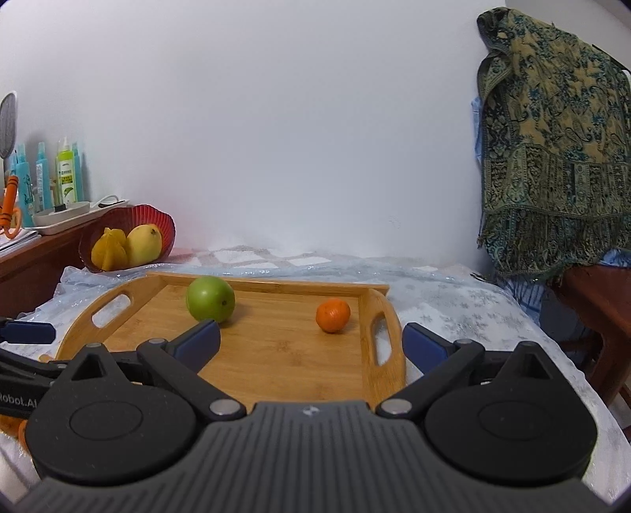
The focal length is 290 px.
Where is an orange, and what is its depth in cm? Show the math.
Position in the image: (334, 312)
Endpoints: (317, 324), (348, 306)
Apparent span = √((348 − 317)² + (324 − 306)²) = 36 px
Physical span ≈ 4.0 cm
Distance from the camera = focal length × physical span ÷ apparent span = 290 × 4.0 ÷ 36 = 32.2 cm
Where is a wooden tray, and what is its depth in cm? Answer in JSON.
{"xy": [275, 353], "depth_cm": 29.2}
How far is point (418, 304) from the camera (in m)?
0.411
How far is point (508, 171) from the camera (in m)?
0.523
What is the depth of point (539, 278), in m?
0.507
